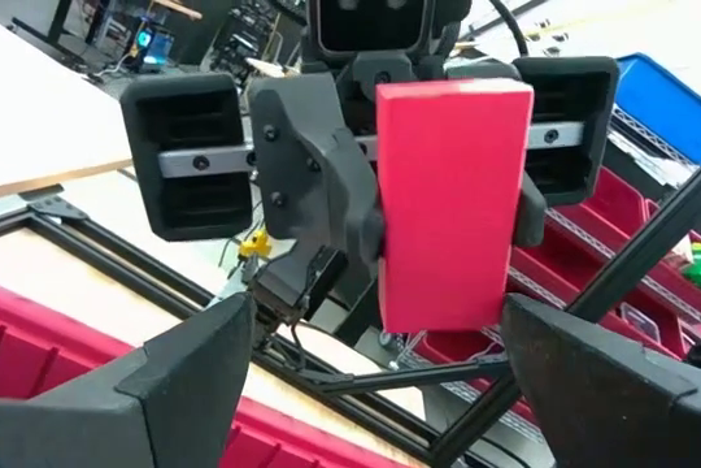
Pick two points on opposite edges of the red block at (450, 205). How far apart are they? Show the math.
Physical span ≈ 3.1 cm
Edge pixels: (383, 207), (516, 205)
Apparent span = √((516 - 383)² + (207 - 205)²) = 133 px
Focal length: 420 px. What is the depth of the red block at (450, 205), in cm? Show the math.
Depth = focal length · physical span / apparent span = 420 · 3.1 / 133 = 9.8 cm
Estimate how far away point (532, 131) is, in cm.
17.7
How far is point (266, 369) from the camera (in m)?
0.64
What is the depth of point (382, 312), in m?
0.12
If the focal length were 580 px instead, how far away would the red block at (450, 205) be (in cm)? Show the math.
Depth = focal length · physical span / apparent span = 580 · 3.1 / 133 = 13.5 cm
